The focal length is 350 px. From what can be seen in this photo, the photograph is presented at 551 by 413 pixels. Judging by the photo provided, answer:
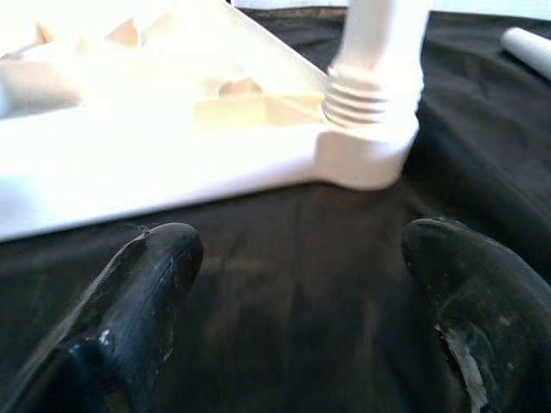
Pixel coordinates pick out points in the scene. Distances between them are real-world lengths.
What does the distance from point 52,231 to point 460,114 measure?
0.26 meters

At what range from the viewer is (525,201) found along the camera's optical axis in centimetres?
15.4

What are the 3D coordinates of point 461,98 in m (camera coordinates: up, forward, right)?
(0.079, 0.270, 0.144)

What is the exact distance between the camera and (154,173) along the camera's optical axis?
154 mm

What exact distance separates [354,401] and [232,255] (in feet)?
0.23

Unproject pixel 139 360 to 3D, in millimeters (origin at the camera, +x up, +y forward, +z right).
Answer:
(-29, 61, -25)

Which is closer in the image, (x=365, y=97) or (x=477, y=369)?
(x=477, y=369)

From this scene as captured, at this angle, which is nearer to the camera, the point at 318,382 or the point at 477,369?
the point at 477,369

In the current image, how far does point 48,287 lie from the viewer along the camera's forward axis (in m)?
0.13

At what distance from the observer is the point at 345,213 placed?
0.542 feet

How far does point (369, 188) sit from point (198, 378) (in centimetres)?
12.0

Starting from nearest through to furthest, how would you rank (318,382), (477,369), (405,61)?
(477,369) < (318,382) < (405,61)

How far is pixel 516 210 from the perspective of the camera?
5.86 inches

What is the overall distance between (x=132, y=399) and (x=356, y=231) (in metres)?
0.12

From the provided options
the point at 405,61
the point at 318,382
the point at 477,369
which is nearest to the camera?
the point at 477,369

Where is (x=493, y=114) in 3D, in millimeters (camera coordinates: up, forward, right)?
(61, 247, 156)

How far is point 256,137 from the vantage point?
0.536 ft

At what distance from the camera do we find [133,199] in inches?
6.14

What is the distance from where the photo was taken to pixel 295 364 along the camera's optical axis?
4.18 inches

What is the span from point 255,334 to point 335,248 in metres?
0.05

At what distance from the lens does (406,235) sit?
9.6 cm

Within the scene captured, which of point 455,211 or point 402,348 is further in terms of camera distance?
point 455,211

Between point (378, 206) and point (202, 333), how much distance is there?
101 mm
